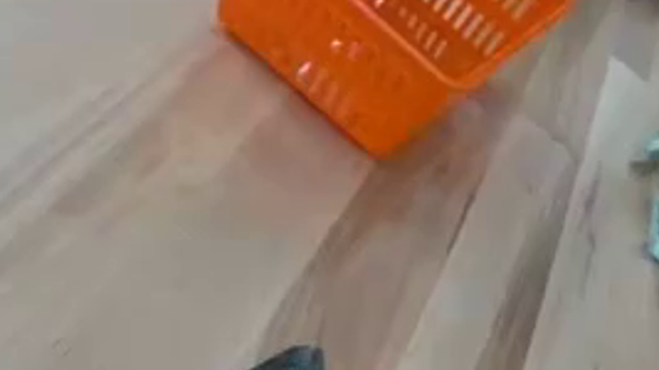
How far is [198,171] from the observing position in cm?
28.5

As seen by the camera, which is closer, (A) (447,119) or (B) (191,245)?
(B) (191,245)

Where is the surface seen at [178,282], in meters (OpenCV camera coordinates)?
(-0.043, 0.030, 0.250)

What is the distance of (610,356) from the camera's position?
0.310 metres

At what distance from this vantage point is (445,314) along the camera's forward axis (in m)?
0.287

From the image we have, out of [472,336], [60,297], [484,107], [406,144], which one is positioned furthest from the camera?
[484,107]

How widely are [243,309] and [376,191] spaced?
8.6cm

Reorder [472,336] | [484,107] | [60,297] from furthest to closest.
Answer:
[484,107] → [472,336] → [60,297]

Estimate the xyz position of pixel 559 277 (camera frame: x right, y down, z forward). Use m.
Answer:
(0.098, 0.039, 0.330)

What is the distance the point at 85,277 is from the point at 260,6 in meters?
0.134

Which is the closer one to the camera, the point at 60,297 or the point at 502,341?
the point at 60,297

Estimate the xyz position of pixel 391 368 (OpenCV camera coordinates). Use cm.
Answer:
(2.1, 6.0, 26.0)

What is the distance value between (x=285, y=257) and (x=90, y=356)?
73 mm

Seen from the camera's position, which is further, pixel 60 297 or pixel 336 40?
pixel 336 40

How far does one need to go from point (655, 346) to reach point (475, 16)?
0.627 ft

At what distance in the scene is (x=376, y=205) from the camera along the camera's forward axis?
31.1 centimetres

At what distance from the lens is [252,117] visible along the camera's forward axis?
0.316 meters

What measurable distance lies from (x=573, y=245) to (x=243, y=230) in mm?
158

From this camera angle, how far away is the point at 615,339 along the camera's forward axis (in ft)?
1.045

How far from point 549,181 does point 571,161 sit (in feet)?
0.096

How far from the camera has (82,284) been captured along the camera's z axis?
0.777ft

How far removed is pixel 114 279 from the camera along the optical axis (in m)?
0.242

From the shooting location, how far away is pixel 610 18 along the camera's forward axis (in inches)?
22.18
